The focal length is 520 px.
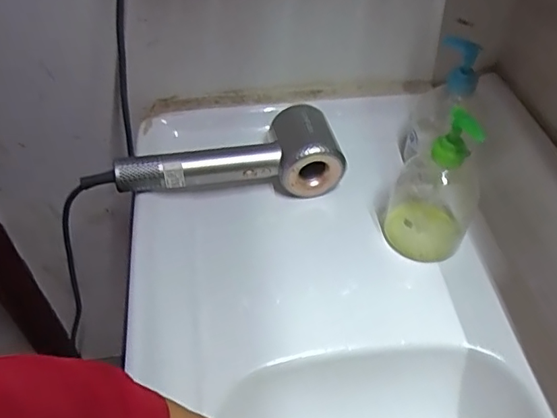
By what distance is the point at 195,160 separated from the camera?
0.581 meters

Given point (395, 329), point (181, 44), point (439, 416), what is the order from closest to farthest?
point (439, 416), point (395, 329), point (181, 44)

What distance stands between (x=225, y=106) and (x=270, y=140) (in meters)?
0.111

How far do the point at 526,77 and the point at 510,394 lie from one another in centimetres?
36.8

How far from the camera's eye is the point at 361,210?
0.621 meters

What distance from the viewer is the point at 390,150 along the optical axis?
655 millimetres

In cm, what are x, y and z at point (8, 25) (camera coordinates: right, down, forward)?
(-29.7, -20.2, 57.3)

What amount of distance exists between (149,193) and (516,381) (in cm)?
41.8

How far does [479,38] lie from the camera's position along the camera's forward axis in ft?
2.123

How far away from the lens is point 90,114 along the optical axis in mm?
692

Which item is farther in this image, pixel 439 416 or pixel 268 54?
pixel 268 54

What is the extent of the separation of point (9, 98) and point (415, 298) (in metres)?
0.558

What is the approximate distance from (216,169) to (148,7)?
18.5cm

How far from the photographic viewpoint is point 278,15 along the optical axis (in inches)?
25.45

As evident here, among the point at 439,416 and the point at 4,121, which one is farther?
the point at 4,121

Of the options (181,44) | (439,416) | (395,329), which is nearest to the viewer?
(439,416)

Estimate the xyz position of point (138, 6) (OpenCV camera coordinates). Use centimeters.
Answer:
(-14.7, -21.2, 54.7)

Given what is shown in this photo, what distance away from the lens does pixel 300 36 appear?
69.5 cm

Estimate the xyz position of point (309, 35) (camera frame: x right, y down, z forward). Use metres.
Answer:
(0.041, -0.232, 0.696)

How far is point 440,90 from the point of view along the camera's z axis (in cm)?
58.2

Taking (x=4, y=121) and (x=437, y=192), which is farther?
(x=4, y=121)

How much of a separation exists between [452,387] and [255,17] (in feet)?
1.567

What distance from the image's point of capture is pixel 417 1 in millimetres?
615
